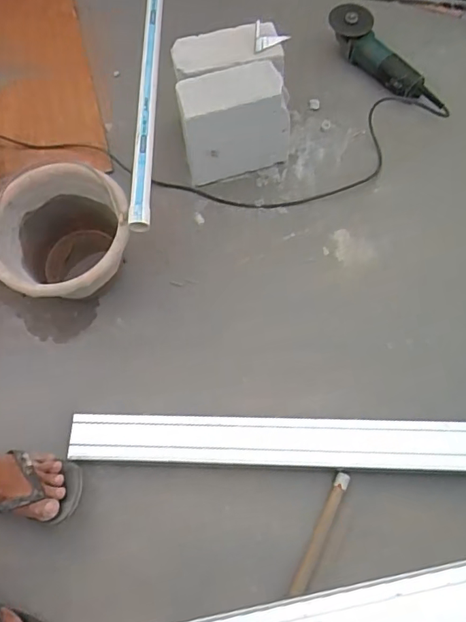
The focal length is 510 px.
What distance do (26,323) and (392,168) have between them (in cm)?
79.8

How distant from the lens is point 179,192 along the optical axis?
106.8cm

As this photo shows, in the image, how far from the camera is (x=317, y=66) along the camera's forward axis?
1161 millimetres

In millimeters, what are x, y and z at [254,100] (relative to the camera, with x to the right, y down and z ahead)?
(38, -384, 928)

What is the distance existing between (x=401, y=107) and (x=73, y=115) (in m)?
0.760

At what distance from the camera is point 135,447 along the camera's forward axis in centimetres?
86.2

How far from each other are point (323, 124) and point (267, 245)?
12.18 inches

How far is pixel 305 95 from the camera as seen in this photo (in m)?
1.149

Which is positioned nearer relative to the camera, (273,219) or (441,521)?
(441,521)

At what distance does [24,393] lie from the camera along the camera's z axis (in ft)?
3.047

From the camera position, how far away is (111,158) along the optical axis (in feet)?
3.598

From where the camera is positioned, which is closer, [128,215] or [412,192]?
[128,215]

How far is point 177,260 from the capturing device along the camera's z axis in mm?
1029

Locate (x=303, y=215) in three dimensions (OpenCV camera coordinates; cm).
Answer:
(14.4, -19.7, 104.7)

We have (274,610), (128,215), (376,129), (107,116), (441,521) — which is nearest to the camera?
(274,610)

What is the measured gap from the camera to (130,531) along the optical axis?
0.873 m

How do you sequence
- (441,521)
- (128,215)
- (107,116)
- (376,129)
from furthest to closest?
1. (107,116)
2. (376,129)
3. (128,215)
4. (441,521)

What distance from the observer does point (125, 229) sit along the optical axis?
868mm

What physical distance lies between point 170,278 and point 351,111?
0.531 metres

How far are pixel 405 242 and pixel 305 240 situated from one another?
19.2 cm

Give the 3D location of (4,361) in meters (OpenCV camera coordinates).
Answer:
(-0.425, 0.095, 0.965)

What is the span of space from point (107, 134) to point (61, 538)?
0.840m

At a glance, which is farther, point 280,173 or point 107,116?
point 107,116
